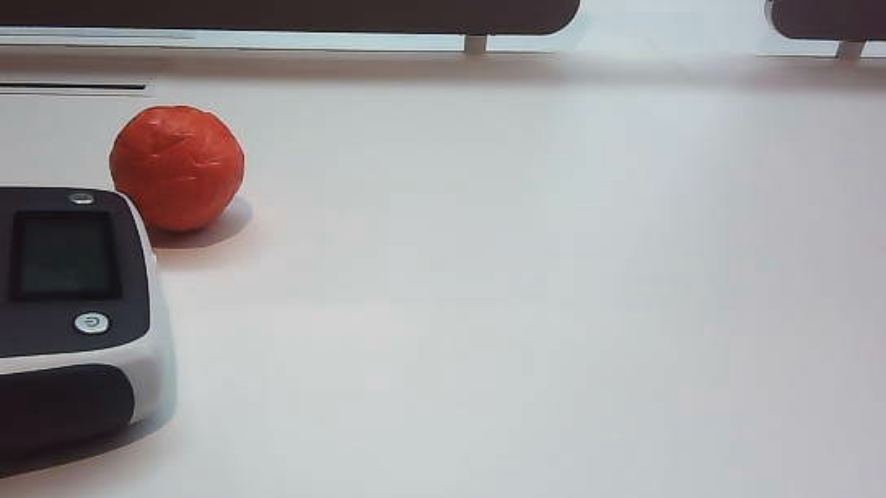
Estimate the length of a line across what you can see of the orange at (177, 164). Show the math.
Physical span ≈ 7.1 cm
Edge pixels: (136, 115), (218, 212)
Apparent span = √((218 - 136)² + (212 - 115)²) = 127 px
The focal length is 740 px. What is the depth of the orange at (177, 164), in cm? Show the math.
Distance from the camera = focal length · physical span / apparent span = 740 · 7.1 / 127 = 41.4 cm
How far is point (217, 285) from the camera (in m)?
0.408
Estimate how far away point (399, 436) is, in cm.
31.3
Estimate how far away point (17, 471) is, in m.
0.293
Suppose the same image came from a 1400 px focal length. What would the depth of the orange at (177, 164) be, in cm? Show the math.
Distance from the camera = focal length · physical span / apparent span = 1400 · 7.1 / 127 = 78.3 cm
